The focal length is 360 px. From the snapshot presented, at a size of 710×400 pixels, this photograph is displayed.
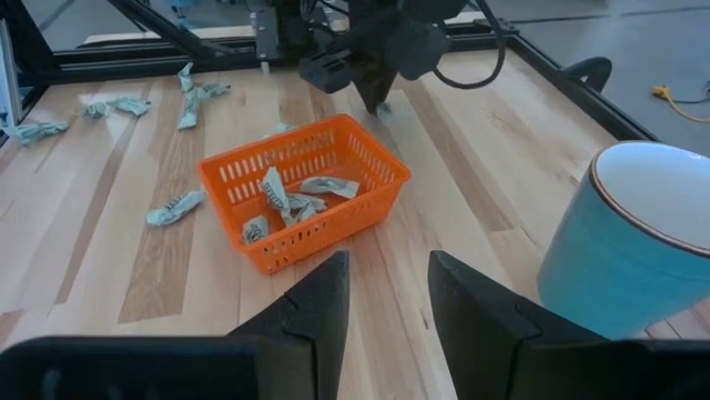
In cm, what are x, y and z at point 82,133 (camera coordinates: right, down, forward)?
(-33.0, -8.2, 42.9)

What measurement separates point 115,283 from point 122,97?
0.313 m

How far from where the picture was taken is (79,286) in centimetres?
28.6

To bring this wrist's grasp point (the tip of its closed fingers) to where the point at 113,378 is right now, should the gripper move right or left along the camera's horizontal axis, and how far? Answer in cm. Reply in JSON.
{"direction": "left", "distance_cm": 3.5}

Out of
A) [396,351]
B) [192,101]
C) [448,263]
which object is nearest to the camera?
[448,263]

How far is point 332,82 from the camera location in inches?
14.08

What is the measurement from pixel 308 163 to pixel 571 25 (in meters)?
3.470

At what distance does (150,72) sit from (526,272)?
55.9 centimetres

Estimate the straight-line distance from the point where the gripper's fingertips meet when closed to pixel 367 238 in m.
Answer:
0.216

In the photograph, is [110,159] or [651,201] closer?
[651,201]

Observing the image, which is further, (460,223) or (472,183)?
(472,183)

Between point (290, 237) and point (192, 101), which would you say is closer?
point (290, 237)

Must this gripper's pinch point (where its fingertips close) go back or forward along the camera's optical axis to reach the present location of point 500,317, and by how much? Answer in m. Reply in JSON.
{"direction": "back", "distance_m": 0.043}

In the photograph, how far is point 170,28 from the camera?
1.625ft

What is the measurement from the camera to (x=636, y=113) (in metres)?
2.053

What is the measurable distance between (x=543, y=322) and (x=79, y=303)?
0.331m

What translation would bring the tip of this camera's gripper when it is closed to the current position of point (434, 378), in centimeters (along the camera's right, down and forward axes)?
(4.1, 9.9, 13.2)

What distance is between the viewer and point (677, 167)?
0.707 ft

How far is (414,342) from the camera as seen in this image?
0.258 m

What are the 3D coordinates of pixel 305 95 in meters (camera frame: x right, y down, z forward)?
(-0.071, -0.148, 0.498)

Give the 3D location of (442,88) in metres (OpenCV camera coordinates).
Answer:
(0.122, -0.164, 0.517)

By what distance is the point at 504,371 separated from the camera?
2.50 inches

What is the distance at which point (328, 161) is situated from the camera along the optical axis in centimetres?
37.7

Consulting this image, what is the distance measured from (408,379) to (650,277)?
6.10 inches

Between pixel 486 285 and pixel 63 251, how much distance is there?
364 millimetres

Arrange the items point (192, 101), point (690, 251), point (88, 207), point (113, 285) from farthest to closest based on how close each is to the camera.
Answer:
1. point (192, 101)
2. point (88, 207)
3. point (113, 285)
4. point (690, 251)

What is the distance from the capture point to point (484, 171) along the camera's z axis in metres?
0.390
